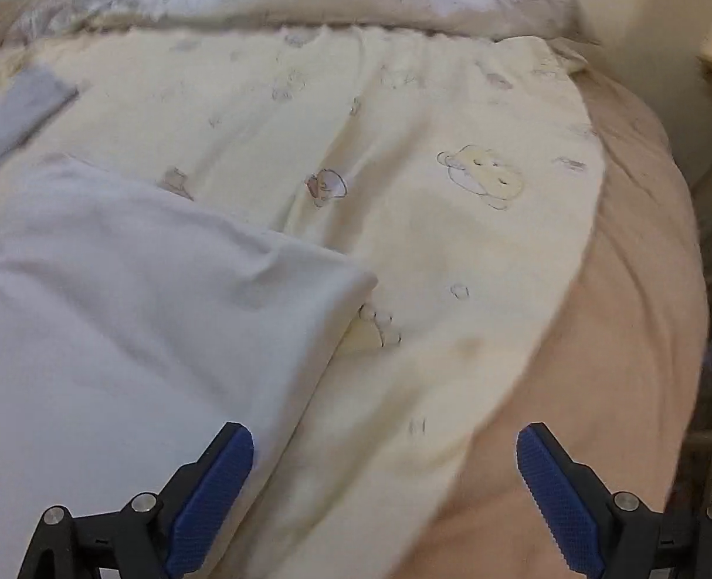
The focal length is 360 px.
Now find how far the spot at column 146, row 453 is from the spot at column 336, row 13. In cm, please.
Approx. 50.1 cm
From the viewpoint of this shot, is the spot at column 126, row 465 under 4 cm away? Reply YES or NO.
NO
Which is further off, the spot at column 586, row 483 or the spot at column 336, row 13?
The spot at column 336, row 13
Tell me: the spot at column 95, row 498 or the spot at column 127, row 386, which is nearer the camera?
The spot at column 95, row 498
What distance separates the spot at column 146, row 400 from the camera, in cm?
Approx. 12.4 cm
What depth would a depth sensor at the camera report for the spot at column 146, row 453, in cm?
Approx. 11.1 cm
